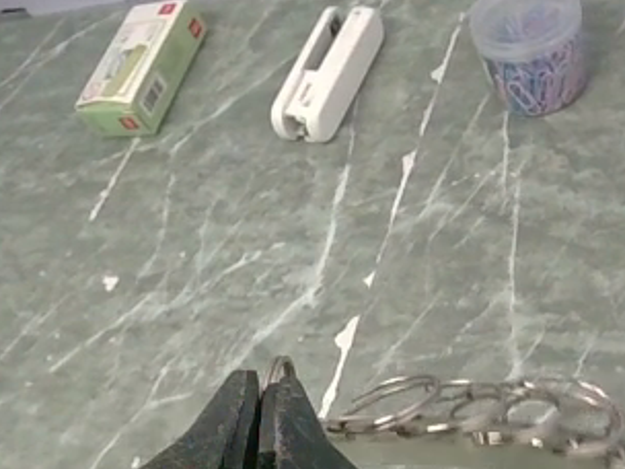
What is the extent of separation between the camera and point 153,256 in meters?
0.527

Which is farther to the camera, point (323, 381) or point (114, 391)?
point (114, 391)

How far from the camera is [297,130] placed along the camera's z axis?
53.2 centimetres

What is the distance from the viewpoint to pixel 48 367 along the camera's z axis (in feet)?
1.654

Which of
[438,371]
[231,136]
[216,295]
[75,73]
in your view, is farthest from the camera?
[75,73]

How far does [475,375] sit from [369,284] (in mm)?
84

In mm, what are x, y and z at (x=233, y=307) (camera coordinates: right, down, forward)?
(-47, 44, 477)

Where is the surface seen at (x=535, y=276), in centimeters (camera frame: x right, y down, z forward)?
(11.4, 2.2, 41.6)

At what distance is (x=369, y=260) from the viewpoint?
1.514 feet

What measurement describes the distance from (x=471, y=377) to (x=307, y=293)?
4.40 inches

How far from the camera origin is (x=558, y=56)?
450 mm

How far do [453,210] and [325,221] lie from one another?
0.256ft

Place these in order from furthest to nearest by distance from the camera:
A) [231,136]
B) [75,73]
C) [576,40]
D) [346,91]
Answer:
[75,73] → [231,136] → [346,91] → [576,40]

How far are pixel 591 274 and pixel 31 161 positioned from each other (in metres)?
0.438

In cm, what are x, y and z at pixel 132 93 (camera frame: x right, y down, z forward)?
(-12.8, -9.9, 58.0)

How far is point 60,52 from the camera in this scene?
2.367 ft

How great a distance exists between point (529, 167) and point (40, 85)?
443mm

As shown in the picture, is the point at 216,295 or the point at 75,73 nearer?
the point at 216,295

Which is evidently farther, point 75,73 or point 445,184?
point 75,73

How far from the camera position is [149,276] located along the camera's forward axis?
1.698ft

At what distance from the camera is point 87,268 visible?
0.544 meters

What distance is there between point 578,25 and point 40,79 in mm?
464

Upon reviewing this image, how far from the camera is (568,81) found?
18.21 inches
